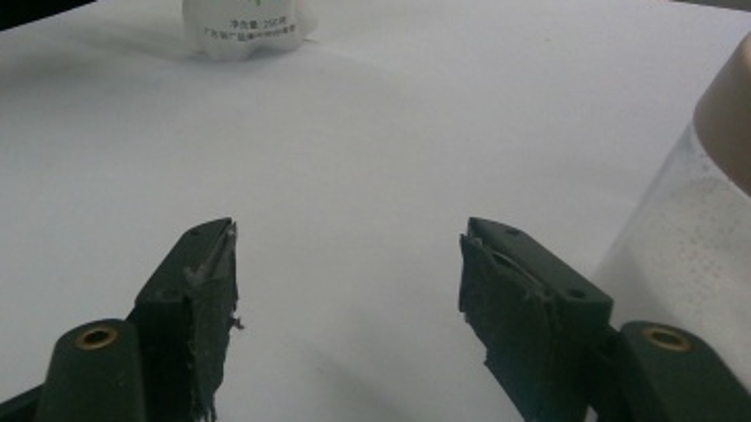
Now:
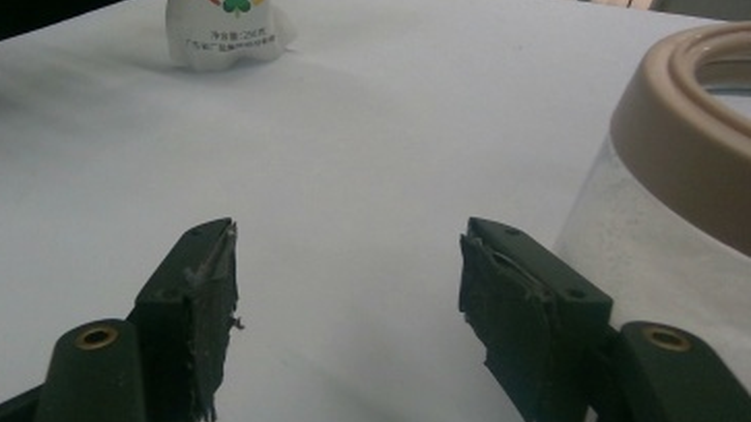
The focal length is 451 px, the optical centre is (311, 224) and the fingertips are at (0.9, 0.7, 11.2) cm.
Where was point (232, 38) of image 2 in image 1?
[252, 27]
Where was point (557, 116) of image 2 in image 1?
[591, 112]
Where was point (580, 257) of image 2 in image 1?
[650, 266]
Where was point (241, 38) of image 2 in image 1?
[260, 27]
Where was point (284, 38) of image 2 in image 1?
[304, 27]
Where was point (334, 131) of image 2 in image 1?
[356, 125]
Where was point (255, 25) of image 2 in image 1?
[276, 14]
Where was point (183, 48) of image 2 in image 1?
[200, 37]
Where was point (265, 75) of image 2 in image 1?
[284, 66]
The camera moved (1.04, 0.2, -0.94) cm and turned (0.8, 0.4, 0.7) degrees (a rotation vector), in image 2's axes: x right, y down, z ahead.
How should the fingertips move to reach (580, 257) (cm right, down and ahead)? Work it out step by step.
Same point in image 1: (650, 266)
Lens distortion: small
Corrected for the turn = (650, 266) rotated by (-0.8, -0.4, -0.7) degrees = (646, 268)
Parallax in x = 646 - 580 = 66 px
Pixels from centre = 646 - 311 = 335 px
Depth = (focal length * move right - pixels from centre * move ahead) / parallax = (451 * 1.04 - 335 * (-0.94)) / 66 = (469.04 - (-314.9)) / 66 = 783.94 / 66 = 11.9 cm
Right of the camera = (x - centre x) * depth / focal length = (580 - 311) * 11.9 / 451 = 7.1 cm
Down from the camera = (y - centre y) * depth / focal length = (257 - 224) * 11.9 / 451 = 0.9 cm
From the fingertips = (right, down, depth) - fingertips = (7.1, 0.9, 11.9) - (0.9, 0.7, 11.2) = (6.2, 0.2, 0.7) cm
Between the fingers? no
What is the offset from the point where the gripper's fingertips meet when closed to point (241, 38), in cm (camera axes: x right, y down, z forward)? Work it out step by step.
Same point in image 1: (260, 27)
Lens distortion: small
Corrected for the turn = (260, 27) rotated by (-0.8, -0.4, -0.7) degrees = (255, 35)
Parallax in x = 255 - 241 = 14 px
Pixels from centre = 255 - 311 = -56 px
Depth = (focal length * move right - pixels from centre * move ahead) / parallax = (451 * 1.04 - (-56) * (-0.94)) / 14 = (469.04 - 52.64) / 14 = 416.4 / 14 = 29.7 cm
Right of the camera ≈ -4.7 cm
Down from the camera ≈ -12.4 cm
From the fingertips = (right, down, depth) - fingertips = (-4.7, -12.4, 29.7) - (0.9, 0.7, 11.2) = (-5.6, -13.1, 18.5) cm
Between the fingers? no
